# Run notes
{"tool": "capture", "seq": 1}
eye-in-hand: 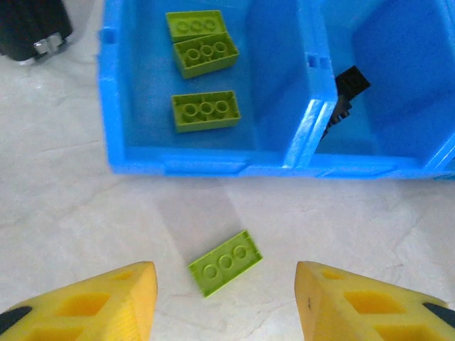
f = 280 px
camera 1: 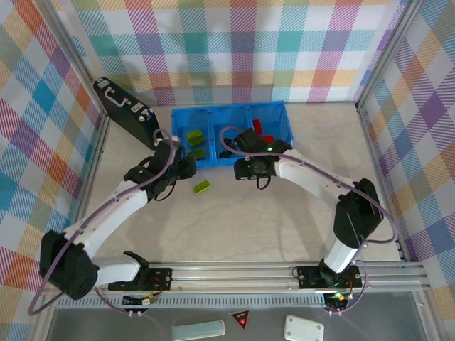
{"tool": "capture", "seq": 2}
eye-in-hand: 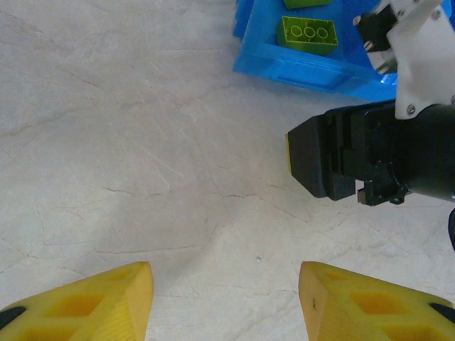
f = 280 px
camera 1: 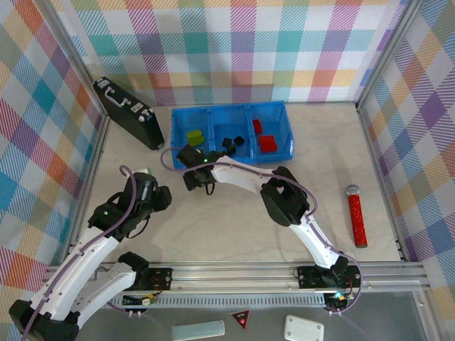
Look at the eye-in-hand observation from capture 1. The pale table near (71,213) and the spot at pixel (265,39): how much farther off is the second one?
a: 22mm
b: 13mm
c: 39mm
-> c
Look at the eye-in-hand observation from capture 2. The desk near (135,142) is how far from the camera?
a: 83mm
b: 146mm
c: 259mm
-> c
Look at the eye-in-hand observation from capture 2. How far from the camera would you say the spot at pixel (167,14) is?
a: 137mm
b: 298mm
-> b
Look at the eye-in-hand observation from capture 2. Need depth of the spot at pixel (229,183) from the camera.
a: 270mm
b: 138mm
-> a
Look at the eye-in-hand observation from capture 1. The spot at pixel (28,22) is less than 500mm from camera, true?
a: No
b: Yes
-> b
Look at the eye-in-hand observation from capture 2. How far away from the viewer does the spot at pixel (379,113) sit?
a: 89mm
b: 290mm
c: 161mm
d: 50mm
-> c
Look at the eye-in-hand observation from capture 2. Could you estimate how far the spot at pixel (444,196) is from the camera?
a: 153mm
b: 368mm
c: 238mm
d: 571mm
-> a
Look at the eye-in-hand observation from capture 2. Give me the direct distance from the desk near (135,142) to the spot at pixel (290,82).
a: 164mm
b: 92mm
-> a
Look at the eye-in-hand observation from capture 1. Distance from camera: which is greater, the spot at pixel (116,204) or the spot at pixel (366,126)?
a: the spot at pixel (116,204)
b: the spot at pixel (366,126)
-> b
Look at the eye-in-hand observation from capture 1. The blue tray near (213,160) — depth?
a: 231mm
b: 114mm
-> a
